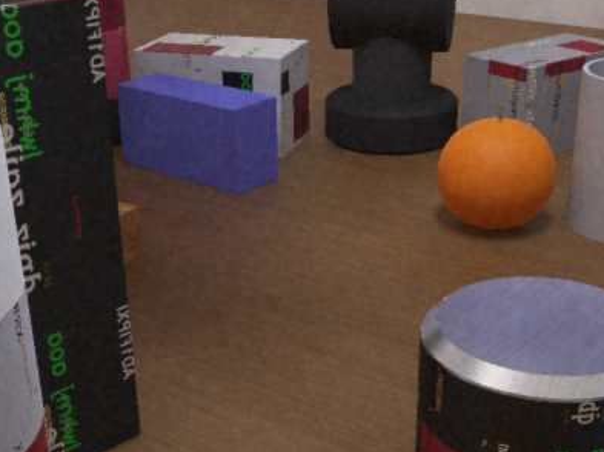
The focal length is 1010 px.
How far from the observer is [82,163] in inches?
15.04

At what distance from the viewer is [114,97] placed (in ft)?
2.684

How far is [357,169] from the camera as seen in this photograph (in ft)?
2.520

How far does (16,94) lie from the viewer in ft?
1.166

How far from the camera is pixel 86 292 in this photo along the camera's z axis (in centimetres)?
39.9

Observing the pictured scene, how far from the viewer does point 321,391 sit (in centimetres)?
47.3

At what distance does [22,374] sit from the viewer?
0.756ft

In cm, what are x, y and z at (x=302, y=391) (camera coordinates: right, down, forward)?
(0.0, 7.8, 47.3)

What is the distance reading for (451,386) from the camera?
26.1 cm

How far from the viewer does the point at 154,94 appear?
746 millimetres
